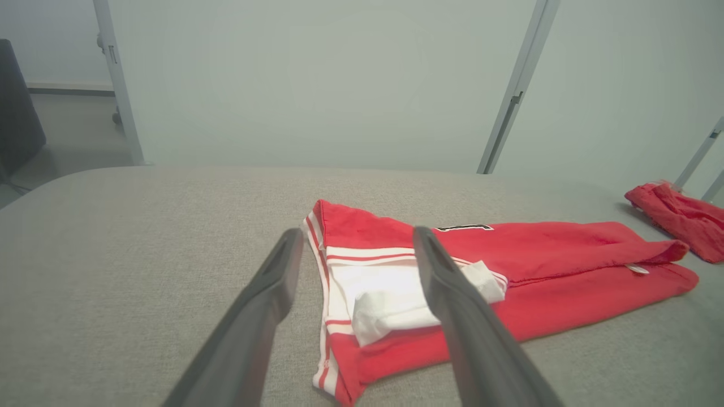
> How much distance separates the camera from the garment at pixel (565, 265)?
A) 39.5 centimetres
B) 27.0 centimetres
B
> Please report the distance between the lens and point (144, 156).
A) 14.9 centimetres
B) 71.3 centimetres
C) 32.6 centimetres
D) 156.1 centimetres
B
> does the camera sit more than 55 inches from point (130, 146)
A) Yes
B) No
B
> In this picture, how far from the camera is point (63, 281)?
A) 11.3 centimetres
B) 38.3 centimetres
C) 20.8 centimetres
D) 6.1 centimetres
C
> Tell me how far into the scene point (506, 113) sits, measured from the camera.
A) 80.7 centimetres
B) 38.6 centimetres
A
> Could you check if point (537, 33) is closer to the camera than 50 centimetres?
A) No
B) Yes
A
